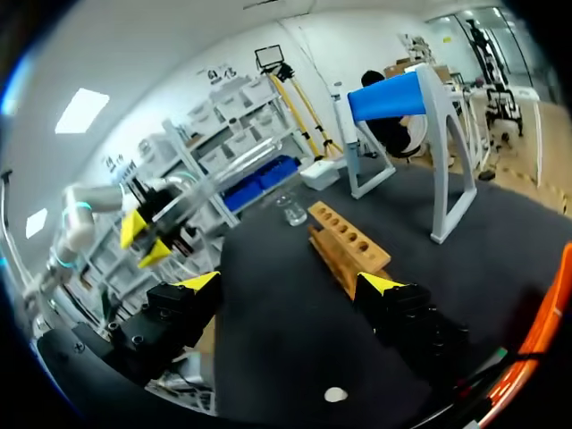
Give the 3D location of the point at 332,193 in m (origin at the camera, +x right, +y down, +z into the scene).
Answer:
(0.140, -0.051, 0.617)

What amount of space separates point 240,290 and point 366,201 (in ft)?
1.314

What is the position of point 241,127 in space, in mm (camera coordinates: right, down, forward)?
(-458, -775, 1643)

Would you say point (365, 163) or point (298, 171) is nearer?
point (365, 163)

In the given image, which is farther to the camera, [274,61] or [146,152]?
[146,152]

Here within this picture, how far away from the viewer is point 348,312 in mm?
253

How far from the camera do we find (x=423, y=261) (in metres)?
0.244

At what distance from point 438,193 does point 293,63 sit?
8.896ft

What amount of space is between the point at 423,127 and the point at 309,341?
72.72 inches

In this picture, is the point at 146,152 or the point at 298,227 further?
the point at 146,152

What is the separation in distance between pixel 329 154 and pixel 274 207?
165.0 cm

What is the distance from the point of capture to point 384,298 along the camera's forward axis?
0.071 metres

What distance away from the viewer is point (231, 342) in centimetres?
29.9

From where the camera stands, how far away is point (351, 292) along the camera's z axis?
26.6 centimetres

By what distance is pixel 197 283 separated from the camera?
7.9 cm

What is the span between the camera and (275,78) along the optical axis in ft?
5.141

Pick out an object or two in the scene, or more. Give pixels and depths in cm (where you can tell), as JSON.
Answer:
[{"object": "pale wooden tube rack", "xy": [348, 246], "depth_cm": 26.1}, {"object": "small stopper", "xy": [335, 393]}]

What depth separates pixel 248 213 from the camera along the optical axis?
2296 millimetres
